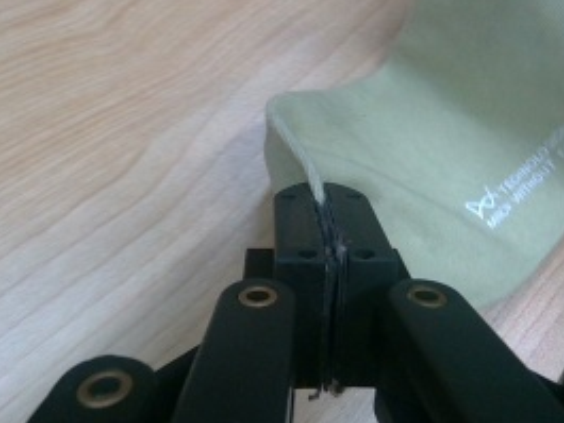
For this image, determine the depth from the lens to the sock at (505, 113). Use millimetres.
149 millimetres
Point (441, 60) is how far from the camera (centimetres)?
15.6 centimetres
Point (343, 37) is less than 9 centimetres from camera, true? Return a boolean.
False
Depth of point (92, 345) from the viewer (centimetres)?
11.7 centimetres
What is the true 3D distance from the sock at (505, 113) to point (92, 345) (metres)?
0.141 metres
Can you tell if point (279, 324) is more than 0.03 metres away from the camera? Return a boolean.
True
